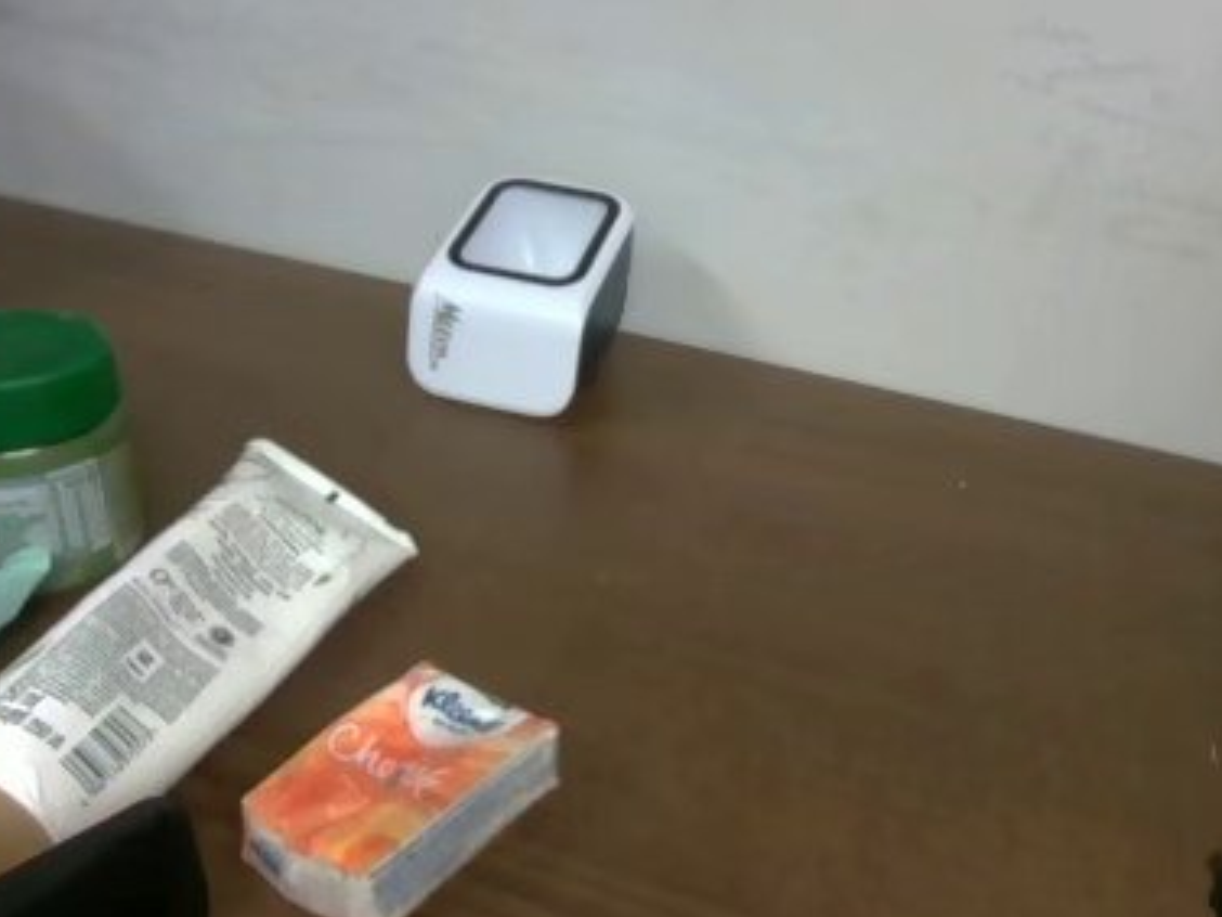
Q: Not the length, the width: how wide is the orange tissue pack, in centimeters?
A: 8 cm.
